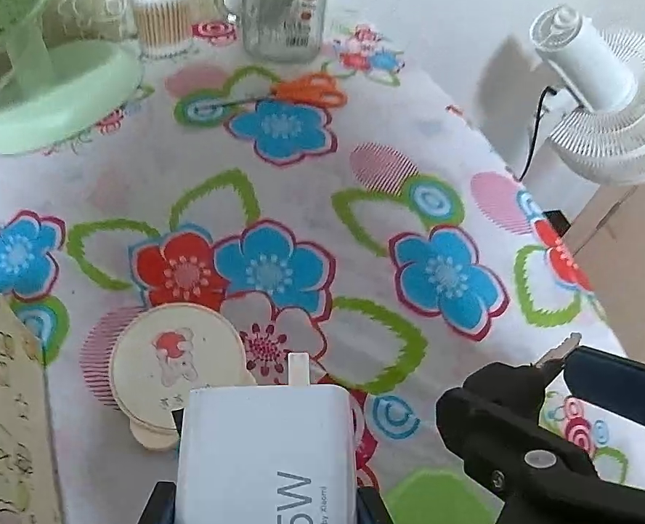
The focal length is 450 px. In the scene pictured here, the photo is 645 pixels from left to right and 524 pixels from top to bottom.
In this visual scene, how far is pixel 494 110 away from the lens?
0.810 metres

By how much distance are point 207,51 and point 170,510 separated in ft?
1.448

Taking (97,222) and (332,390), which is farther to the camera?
(97,222)

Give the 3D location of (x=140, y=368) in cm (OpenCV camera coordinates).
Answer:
(-9.5, 5.3, 21.5)

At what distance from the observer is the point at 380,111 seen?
38.3cm

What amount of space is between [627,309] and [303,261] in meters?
1.290

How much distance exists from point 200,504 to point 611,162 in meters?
0.686

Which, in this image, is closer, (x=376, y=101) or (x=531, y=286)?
(x=531, y=286)

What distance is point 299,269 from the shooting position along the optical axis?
27.3cm

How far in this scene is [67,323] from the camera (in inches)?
9.19

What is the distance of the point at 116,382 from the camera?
20.9 cm

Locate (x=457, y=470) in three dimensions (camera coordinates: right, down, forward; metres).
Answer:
(0.076, 0.107, 0.214)

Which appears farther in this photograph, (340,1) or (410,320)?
(340,1)

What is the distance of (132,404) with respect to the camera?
0.203m

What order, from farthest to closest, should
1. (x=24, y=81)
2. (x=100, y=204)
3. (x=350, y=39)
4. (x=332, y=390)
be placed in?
1. (x=350, y=39)
2. (x=24, y=81)
3. (x=100, y=204)
4. (x=332, y=390)

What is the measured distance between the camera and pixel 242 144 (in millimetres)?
333

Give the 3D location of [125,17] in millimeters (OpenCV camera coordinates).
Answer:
(-202, -295, 420)

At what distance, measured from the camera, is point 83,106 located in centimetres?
33.6

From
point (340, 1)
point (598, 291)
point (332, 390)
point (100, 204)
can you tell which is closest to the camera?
point (332, 390)

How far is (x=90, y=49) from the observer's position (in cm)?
37.8

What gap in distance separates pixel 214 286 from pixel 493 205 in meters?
0.221

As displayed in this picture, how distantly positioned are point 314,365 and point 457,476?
0.329ft

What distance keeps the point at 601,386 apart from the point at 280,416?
10.9 cm
